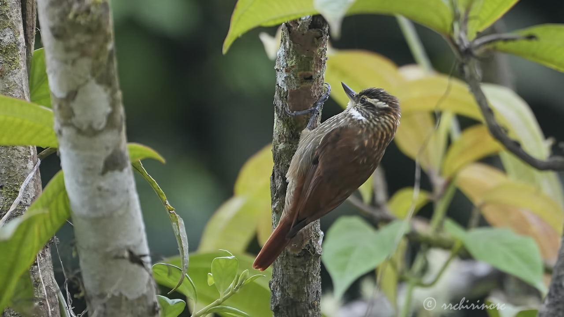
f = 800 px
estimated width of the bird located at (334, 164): 38 millimeters
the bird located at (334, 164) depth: 400 millimeters
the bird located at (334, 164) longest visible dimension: 110 millimeters
